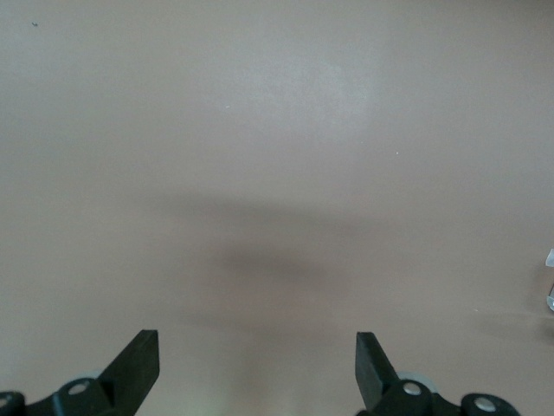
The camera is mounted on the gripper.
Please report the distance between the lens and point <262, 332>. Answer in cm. It's roughly 59.8 cm from the lens.
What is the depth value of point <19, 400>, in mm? Close to 96 mm.
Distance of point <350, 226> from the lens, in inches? 21.7 in or so.
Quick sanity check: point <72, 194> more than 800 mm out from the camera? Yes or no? no
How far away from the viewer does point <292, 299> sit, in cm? Estimated at 58.2 cm.
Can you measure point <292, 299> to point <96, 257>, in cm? Close to 34.8 cm.
